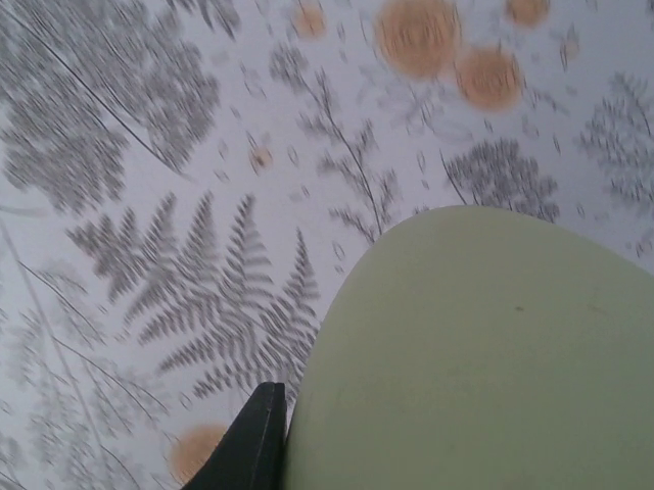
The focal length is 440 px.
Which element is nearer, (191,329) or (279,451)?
(279,451)

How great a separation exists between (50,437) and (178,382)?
72 millimetres

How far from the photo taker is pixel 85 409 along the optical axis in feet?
0.706

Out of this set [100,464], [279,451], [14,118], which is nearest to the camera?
[279,451]

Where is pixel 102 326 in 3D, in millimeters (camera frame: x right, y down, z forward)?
(-112, 40, 211)

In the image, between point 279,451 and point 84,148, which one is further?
point 84,148

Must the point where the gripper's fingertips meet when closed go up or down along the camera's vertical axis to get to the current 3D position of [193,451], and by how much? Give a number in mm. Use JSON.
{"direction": "down", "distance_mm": 74}

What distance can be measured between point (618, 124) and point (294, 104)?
6.43 inches

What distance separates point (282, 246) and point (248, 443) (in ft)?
0.508

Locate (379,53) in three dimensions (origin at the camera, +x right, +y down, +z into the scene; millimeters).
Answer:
(25, -91, 209)

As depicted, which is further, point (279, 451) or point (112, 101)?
point (112, 101)

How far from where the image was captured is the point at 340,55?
207mm

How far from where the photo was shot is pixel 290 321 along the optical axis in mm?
222

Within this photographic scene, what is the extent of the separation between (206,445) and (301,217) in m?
0.129

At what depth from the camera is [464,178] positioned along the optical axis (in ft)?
0.730

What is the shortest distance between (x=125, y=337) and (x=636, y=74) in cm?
28.6

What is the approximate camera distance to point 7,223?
19.9 centimetres

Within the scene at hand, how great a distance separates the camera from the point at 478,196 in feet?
0.737

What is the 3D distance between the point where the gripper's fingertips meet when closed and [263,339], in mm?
130

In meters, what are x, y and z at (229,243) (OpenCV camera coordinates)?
(-0.048, -0.001, 0.213)

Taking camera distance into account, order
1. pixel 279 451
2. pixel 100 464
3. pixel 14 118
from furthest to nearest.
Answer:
pixel 100 464, pixel 14 118, pixel 279 451

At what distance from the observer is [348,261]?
0.727 feet

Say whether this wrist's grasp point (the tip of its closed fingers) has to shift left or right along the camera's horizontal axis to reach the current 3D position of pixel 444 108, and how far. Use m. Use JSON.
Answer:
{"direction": "right", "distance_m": 0.060}

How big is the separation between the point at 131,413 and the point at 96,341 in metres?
0.042

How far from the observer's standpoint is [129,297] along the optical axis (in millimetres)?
210

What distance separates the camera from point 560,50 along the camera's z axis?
0.220 meters

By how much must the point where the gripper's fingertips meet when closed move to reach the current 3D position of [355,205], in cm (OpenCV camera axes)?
(1.7, -5.4, 12.3)
